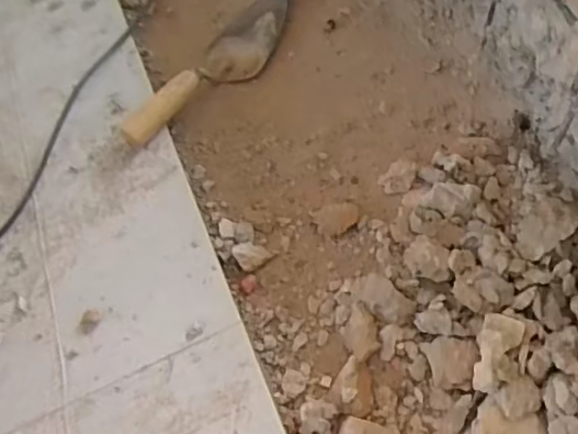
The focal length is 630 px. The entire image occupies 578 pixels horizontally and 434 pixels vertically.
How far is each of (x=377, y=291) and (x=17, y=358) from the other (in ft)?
1.30

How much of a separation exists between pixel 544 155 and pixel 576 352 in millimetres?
227

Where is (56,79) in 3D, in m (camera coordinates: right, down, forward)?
(-0.301, -0.179, 0.855)

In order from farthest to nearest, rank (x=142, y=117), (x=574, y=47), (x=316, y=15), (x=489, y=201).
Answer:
(x=316, y=15) > (x=142, y=117) > (x=489, y=201) > (x=574, y=47)

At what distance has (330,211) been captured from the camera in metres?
0.74

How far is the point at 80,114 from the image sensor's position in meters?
0.82

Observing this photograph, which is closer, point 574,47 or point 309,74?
point 574,47

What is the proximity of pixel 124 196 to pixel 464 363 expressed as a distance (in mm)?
435

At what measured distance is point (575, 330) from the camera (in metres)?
0.57

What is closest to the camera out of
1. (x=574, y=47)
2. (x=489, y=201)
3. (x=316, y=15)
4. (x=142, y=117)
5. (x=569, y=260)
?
(x=574, y=47)

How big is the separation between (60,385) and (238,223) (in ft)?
0.83

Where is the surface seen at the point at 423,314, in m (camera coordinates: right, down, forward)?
(0.138, 0.100, 0.635)

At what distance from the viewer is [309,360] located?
67.4 centimetres

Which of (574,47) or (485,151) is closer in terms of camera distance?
(574,47)

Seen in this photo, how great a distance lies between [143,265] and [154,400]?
0.485ft

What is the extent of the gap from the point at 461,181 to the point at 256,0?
40.5 cm

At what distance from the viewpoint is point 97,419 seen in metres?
0.68

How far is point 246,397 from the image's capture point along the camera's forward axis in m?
0.65

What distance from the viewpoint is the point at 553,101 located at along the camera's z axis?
0.63 m

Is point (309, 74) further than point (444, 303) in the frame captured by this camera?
Yes

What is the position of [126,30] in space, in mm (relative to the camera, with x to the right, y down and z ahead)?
(-223, -258, 896)

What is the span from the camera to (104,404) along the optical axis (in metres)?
0.69

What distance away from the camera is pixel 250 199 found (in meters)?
0.77
